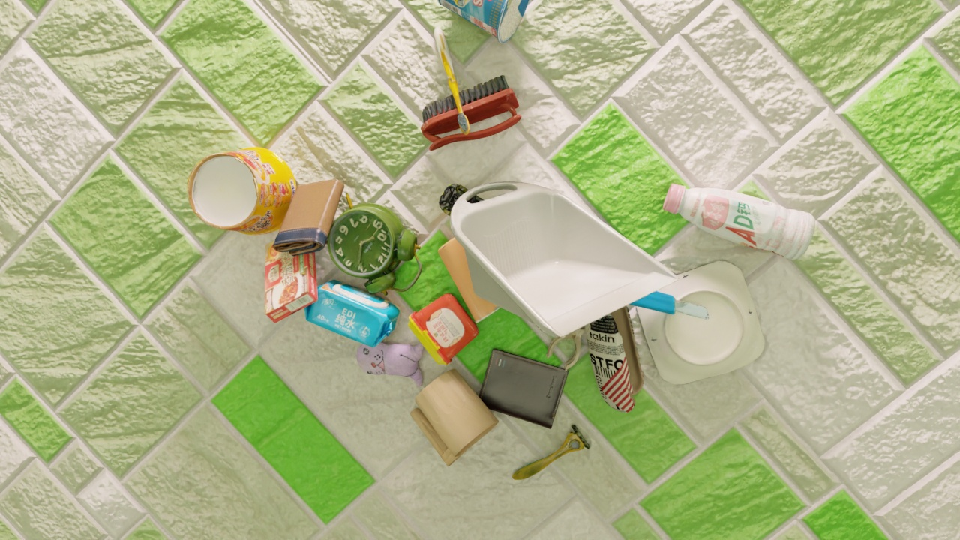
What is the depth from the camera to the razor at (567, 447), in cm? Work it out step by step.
Edge pixels: (513, 479), (580, 431)
Actual size parallel to the image plane: about 12.7 cm
Size in the image = sqrt((580 - 513)^2 + (479 - 431)^2) = 82 px
Focal length: about 690 px
Distance = focal length * actual size / size in the image = 690 * 12.7 / 82 = 106.9 cm
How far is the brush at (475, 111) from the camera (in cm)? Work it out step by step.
Edge pixels: (422, 133), (516, 97)
Actual size parallel to the image plane: about 14.5 cm
Size in the image = sqrt((516 - 422)^2 + (133 - 97)^2) = 101 px
Distance = focal length * actual size / size in the image = 690 * 14.5 / 101 = 99.1 cm
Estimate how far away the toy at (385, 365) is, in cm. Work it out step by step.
Edge pixels: (356, 355), (422, 357)
Actual size parallel to the image plane: about 10.2 cm
Size in the image = sqrt((422 - 356)^2 + (357 - 355)^2) = 66 px
Distance = focal length * actual size / size in the image = 690 * 10.2 / 66 = 106.6 cm
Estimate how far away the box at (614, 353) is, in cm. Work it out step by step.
Edge pixels: (605, 315), (626, 412)
Actual size parallel to the image plane: about 14.4 cm
Size in the image = sqrt((626 - 605)^2 + (412 - 315)^2) = 99 px
Distance = focal length * actual size / size in the image = 690 * 14.4 / 99 = 100.4 cm
